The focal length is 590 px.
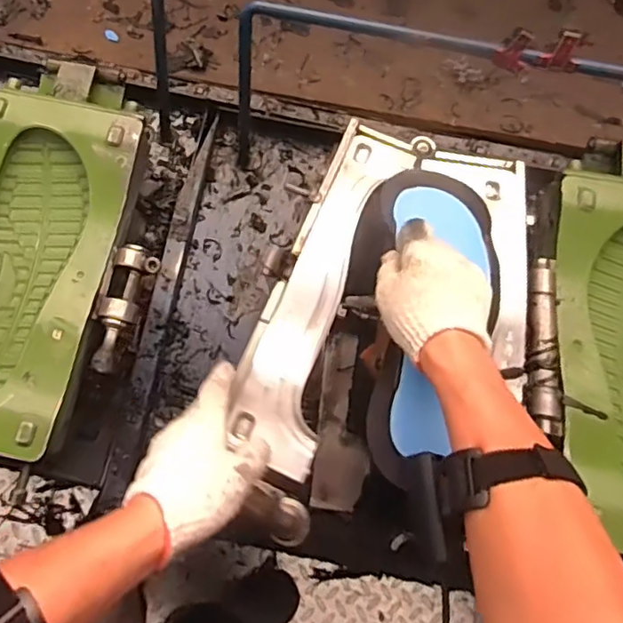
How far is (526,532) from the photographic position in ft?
1.255

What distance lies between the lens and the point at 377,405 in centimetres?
56.1

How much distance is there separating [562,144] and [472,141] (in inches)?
5.04

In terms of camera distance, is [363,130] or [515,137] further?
[515,137]

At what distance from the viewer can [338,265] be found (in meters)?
0.587

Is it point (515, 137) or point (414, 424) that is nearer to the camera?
point (414, 424)

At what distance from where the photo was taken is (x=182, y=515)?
436 millimetres

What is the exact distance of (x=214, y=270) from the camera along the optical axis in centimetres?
75.5

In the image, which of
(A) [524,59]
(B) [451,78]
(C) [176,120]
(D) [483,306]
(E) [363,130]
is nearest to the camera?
(D) [483,306]

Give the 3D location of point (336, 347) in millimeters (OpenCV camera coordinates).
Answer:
(27, 36, 750)

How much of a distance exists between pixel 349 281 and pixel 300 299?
7.09 inches

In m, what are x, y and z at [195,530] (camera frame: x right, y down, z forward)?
(-0.084, 0.145, 0.437)

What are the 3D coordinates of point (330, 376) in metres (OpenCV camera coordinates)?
(0.018, 0.070, 0.746)

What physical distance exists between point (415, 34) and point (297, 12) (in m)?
0.121

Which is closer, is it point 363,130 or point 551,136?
point 363,130

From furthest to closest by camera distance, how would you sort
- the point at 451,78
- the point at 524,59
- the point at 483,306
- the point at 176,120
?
the point at 451,78
the point at 176,120
the point at 524,59
the point at 483,306

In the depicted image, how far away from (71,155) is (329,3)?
52.8 centimetres

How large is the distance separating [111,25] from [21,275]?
0.480 m

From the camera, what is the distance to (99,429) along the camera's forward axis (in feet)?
2.324

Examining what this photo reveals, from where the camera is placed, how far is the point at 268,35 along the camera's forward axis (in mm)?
846

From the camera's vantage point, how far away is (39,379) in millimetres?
540

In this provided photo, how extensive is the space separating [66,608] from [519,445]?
301 millimetres

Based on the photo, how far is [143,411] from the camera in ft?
2.272
